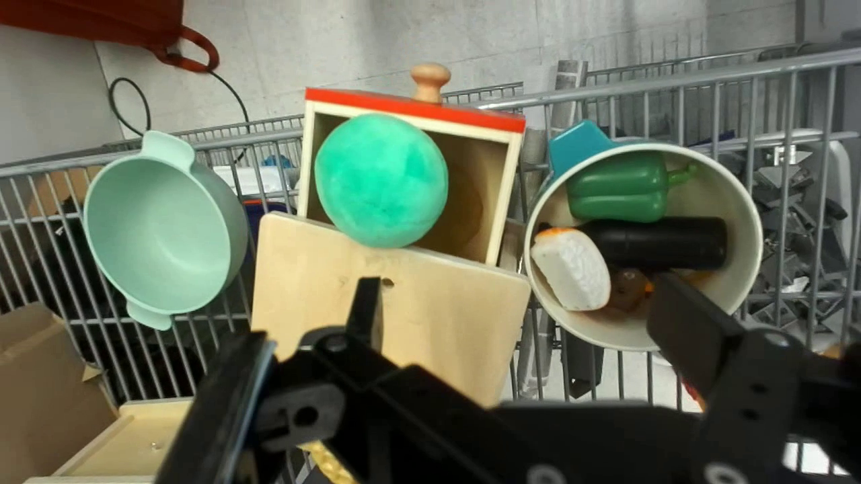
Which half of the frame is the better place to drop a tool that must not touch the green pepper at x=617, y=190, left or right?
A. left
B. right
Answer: A
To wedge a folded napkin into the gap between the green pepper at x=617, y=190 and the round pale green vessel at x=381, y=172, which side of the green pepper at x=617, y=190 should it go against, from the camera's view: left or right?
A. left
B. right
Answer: A
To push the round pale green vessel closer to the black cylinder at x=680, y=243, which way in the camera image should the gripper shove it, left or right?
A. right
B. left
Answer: A
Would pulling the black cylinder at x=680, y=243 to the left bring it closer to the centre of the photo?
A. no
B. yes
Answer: B
